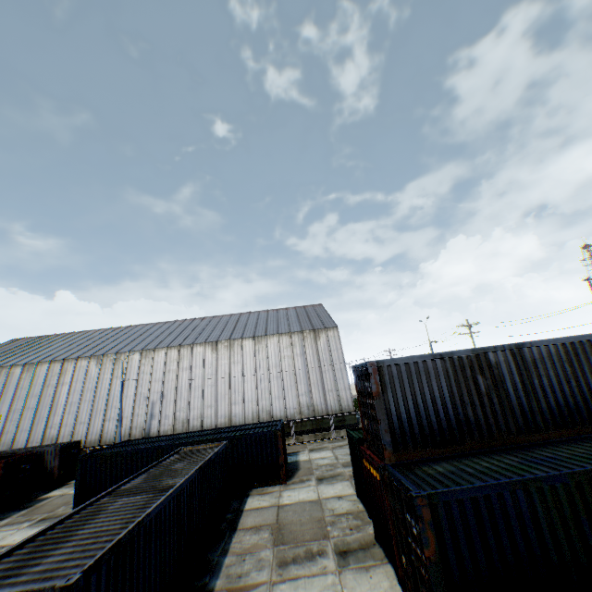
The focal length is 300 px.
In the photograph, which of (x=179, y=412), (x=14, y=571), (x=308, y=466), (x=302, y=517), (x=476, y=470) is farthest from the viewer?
(x=179, y=412)

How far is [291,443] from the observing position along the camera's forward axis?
2983cm

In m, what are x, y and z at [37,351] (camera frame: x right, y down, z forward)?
(-33.41, 7.11, 38.25)

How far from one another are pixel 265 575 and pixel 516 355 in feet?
35.0

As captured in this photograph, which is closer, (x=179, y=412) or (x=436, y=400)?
(x=436, y=400)

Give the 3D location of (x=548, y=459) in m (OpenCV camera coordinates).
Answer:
(6.62, 4.27, 7.75)

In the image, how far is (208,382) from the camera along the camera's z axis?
32500 millimetres

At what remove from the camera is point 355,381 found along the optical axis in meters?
11.8

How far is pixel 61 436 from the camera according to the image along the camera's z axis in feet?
98.6

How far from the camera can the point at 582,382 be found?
9.57m

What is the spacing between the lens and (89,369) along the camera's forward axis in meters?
33.4

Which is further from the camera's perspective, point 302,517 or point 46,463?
point 46,463

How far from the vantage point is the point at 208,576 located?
955 centimetres

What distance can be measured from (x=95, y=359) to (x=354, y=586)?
117ft

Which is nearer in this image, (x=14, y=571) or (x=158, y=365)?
(x=14, y=571)

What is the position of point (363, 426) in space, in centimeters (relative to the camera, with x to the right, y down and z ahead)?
(258, 503, 1138)

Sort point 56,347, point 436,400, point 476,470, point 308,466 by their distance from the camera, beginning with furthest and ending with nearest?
point 56,347, point 308,466, point 436,400, point 476,470

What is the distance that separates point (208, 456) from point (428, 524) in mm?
9683

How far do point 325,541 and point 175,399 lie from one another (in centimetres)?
2516

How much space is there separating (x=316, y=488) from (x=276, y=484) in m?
2.82

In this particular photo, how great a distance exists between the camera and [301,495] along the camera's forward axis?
15.4m

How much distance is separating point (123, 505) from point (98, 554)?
329 cm

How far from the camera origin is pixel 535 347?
9.88 meters
